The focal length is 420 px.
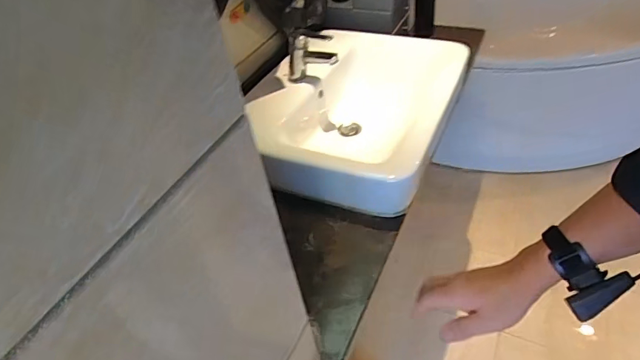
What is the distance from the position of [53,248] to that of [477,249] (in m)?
1.600

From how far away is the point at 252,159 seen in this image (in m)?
0.322

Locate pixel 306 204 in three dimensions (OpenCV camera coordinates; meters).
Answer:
(-0.026, 0.048, 0.816)

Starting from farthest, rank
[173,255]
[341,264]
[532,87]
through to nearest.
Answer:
[532,87]
[341,264]
[173,255]

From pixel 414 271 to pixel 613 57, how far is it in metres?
0.997

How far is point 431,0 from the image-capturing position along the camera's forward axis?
3.883 ft

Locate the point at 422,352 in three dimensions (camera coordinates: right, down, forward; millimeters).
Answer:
(311, 521, 1276)

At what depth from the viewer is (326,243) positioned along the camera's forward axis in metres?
0.753

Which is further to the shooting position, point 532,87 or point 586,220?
point 532,87

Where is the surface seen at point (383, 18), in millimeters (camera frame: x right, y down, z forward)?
(183, -469, 1190)

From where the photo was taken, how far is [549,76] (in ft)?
4.706

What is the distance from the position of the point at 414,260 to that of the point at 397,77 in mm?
723

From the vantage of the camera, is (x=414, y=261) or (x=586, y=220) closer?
(x=586, y=220)

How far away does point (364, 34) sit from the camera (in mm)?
1087

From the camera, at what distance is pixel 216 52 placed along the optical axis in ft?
0.823

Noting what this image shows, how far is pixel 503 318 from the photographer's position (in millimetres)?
473

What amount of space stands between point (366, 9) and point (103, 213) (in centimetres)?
109.0

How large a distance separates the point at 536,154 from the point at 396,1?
94.0cm

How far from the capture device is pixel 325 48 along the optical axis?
0.921 m

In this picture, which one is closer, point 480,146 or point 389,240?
point 389,240

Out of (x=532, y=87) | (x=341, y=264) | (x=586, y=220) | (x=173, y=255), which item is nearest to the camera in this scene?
(x=173, y=255)

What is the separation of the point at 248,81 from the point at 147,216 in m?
0.842

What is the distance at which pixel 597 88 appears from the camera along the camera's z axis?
148.1cm
